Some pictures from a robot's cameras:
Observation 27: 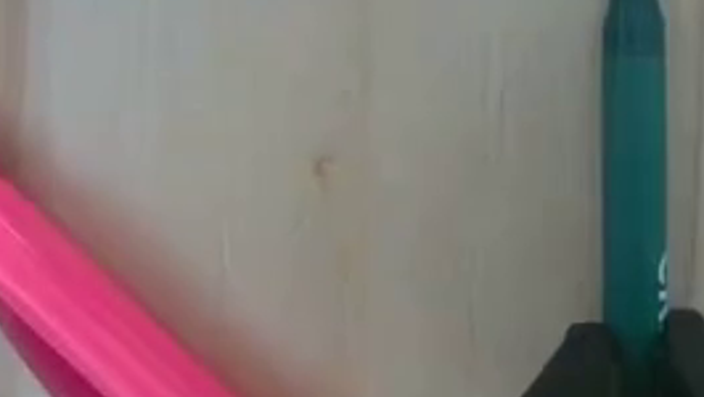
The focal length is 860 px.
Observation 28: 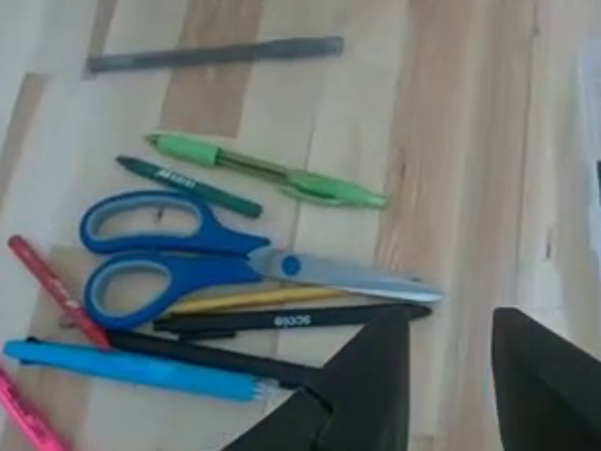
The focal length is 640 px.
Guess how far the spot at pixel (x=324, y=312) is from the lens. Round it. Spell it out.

Thirty-four centimetres.

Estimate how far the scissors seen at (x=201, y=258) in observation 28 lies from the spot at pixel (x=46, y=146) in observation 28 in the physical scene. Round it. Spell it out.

Twelve centimetres.

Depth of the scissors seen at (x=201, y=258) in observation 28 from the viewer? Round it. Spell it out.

Thirty-five centimetres.

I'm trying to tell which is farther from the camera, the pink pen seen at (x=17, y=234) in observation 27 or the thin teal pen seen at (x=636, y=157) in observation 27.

The pink pen.

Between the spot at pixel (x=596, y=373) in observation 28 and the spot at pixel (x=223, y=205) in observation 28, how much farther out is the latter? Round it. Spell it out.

Twenty-nine centimetres.

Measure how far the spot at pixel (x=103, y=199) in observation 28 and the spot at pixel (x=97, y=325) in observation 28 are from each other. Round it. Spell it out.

Seven centimetres.

